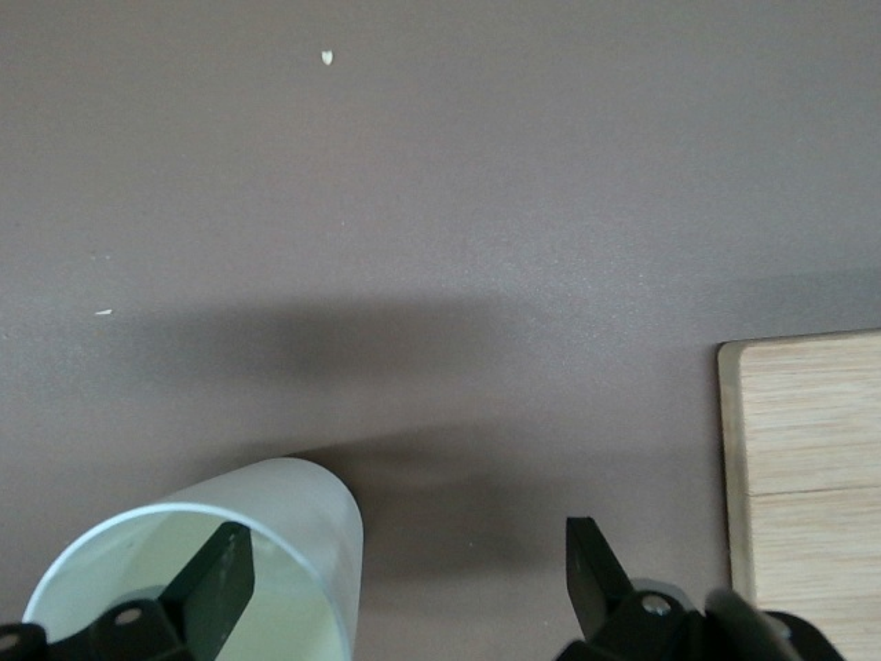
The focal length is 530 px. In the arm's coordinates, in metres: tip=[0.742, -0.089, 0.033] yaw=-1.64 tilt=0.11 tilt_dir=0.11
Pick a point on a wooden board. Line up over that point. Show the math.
Wooden board: pixel (800, 395)
Spot straight below the gripper: (415, 493)
Offset right in the image ≈ 0.132 m
Offset up in the image ≈ 0.036 m
Image right, in the arm's axes = (cos(yaw), sin(yaw)) = (cos(-1.64), sin(-1.64)) = (-0.069, -0.998)
Image up, in the arm's axes = (-sin(yaw), cos(yaw)) = (0.998, -0.069)
Move = offset right × image right + offset up × image up = 0.132 × (-0.069, -0.998) + 0.036 × (0.998, -0.069) = (0.027, -0.134) m
Goal = tip + move = (0.742, -0.089) + (0.027, -0.134) = (0.769, -0.223) m
Distance to move = √(0.027² + (-0.134)²) = 0.137 m
Lined up before the move (within 0.02 m)? 0.137 ≥ 0.02, so no
